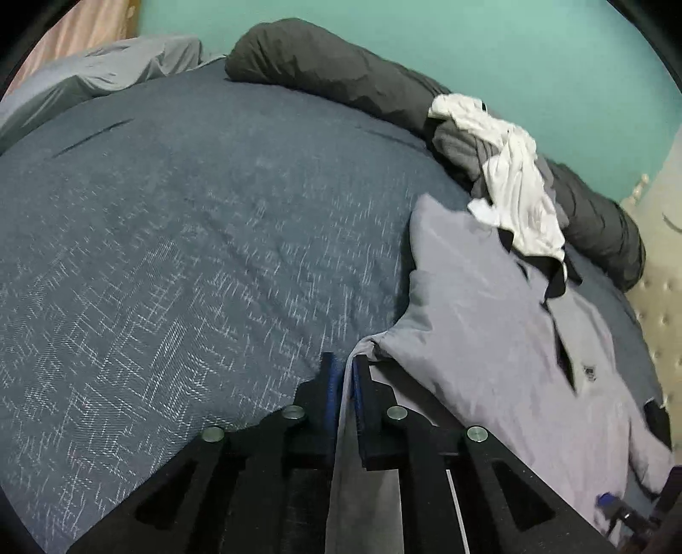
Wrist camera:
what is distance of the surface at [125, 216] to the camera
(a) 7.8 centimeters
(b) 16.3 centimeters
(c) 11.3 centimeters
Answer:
(b)
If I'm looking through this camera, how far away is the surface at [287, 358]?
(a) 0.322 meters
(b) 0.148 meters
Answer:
(b)
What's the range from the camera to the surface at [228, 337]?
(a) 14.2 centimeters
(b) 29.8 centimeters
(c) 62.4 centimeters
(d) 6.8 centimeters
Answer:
(a)
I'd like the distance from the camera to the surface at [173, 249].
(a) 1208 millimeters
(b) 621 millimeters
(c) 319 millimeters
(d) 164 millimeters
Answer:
(d)
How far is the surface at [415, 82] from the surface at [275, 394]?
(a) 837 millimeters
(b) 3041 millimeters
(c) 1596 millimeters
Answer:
(a)
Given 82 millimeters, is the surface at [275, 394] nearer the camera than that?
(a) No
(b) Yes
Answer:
(a)
